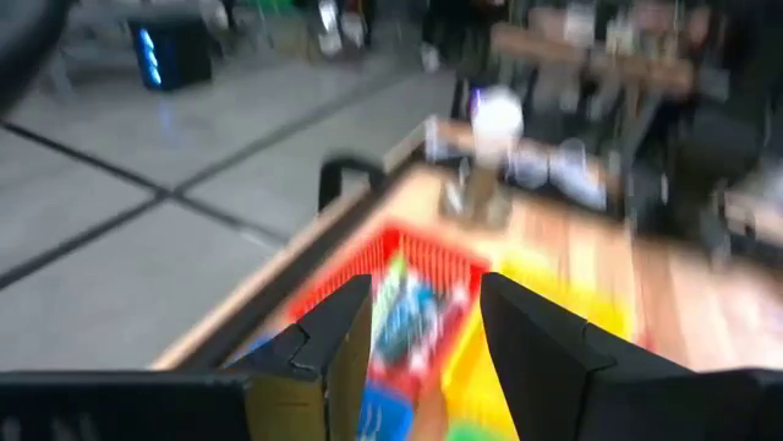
[request] Relative to the gripper, how far over to the left or right is the red plastic tray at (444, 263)? Use centimeters. Answer in JSON. Positive means right.
[reply] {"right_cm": 3.8}
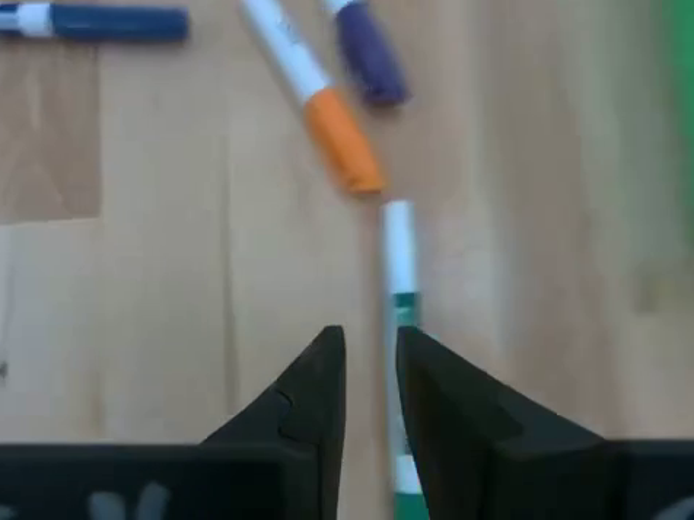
[request] Relative to the gripper, how far over to the left or right is the green marker? Use centimeters. Answer in JSON. Use signs: + is right.
[reply] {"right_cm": 1.4}
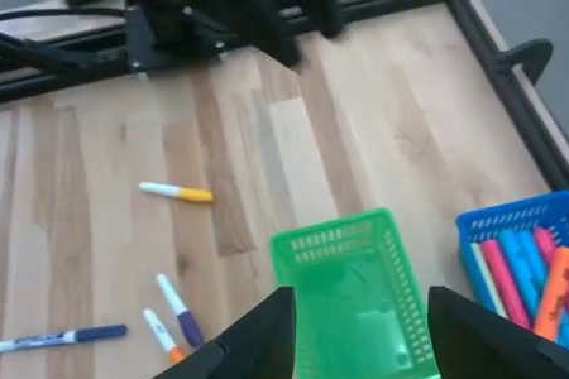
[request] Relative to the gripper, how far over to the left or right is the green tray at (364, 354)? Use centimeters. Answer in JSON. Count right as positive.
[reply] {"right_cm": 2.8}
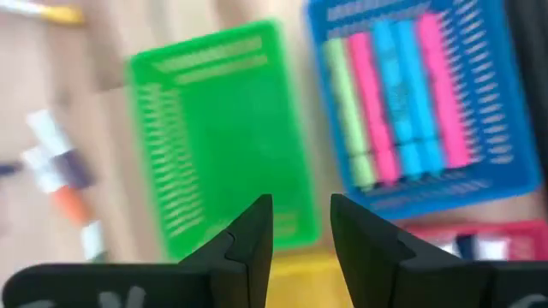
[request] Relative to the gripper, how far over to the left or right is the green marker at (356, 138)? Use centimeters. Answer in JSON. Positive means right.
[reply] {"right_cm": 5.3}
